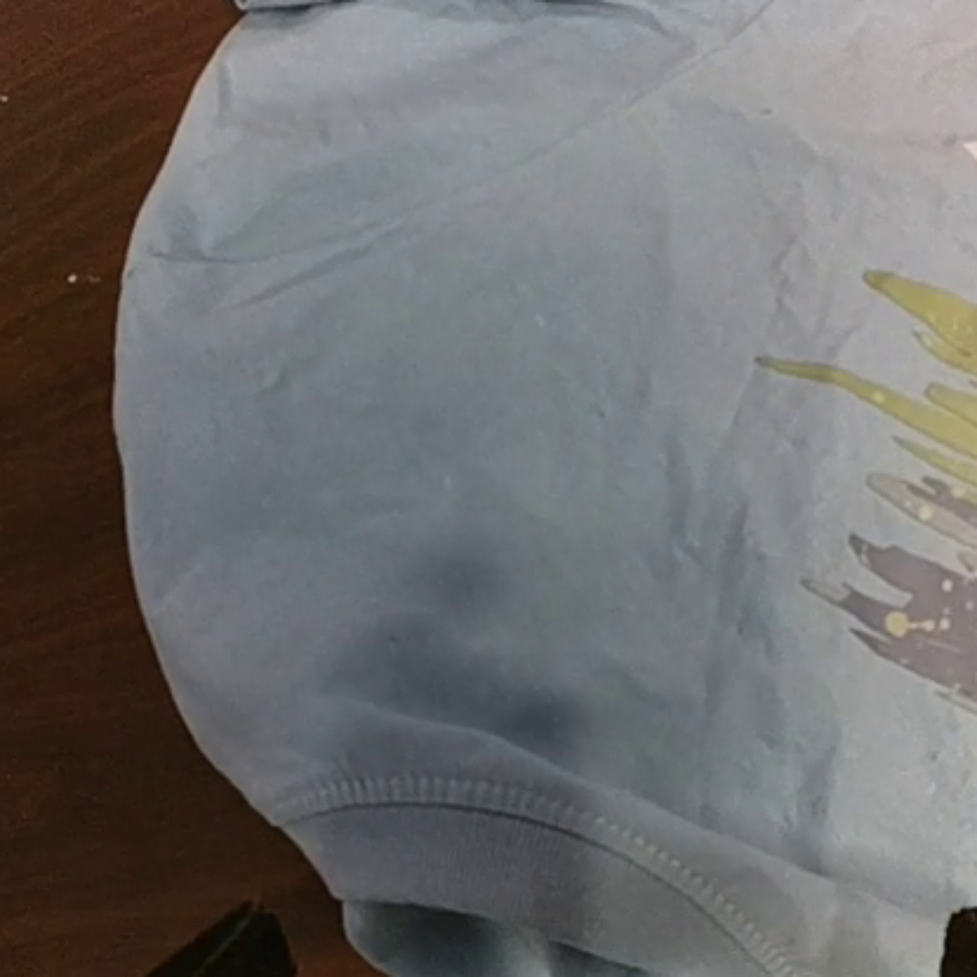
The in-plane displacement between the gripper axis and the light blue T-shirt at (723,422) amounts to 2.2 cm to the right and 4.6 cm up.
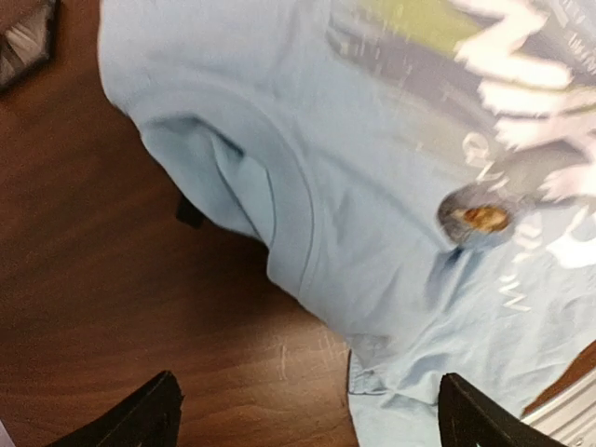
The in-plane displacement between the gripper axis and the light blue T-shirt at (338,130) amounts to 1.5 cm to the right and 7.1 cm up.
